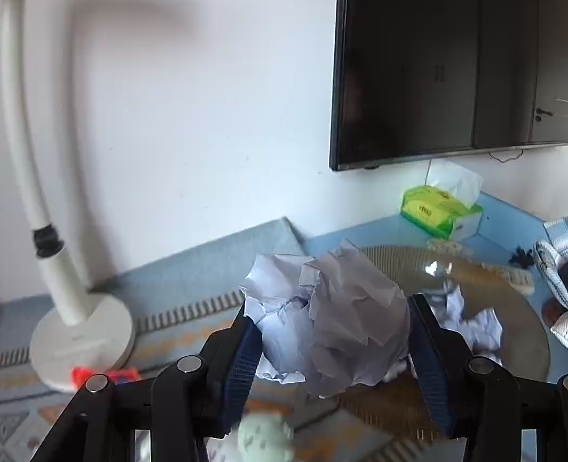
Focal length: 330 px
Q: What's the camera depth reading for the white desk lamp at 80,335?
Options: 33.7 centimetres | 47.5 centimetres
A: 33.7 centimetres
Q: Which one is more distant from the lens: the soft toy at 261,443 or the wall TV at 443,20?
Options: the wall TV | the soft toy
A: the wall TV
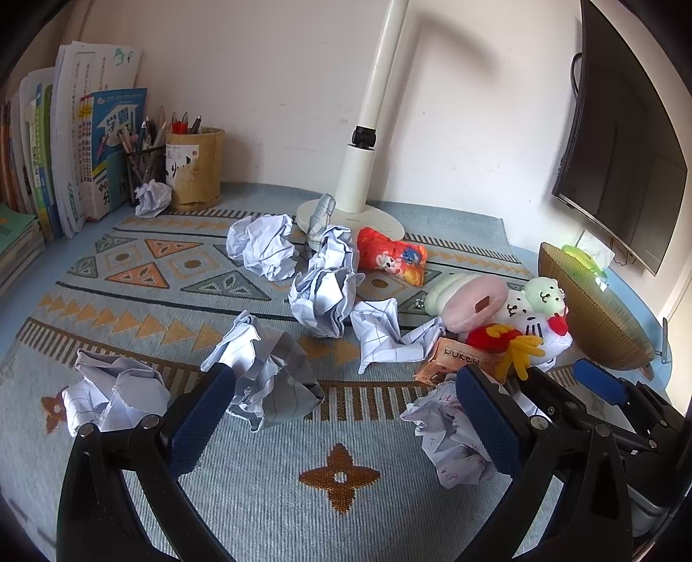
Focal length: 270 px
Q: What's the camera depth reading for the soft donut toy at 474,301?
Options: 16.3 centimetres | 34.5 centimetres | 7.7 centimetres | 73.2 centimetres
A: 16.3 centimetres
Q: Which one is more distant from the lens: the pouch at 392,255 or the mat at 143,303?
Options: the pouch | the mat
A: the pouch
